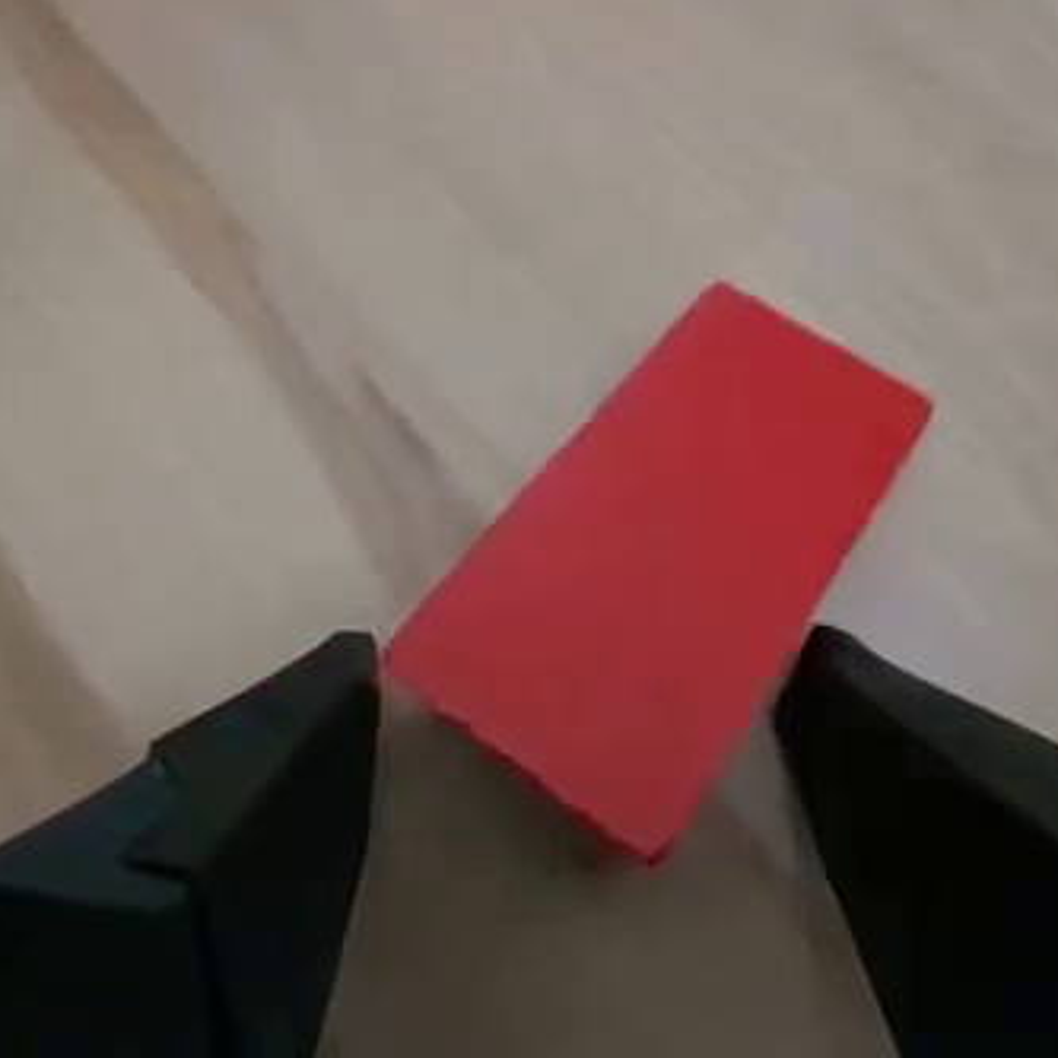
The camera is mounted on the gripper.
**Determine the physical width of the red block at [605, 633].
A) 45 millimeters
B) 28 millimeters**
B

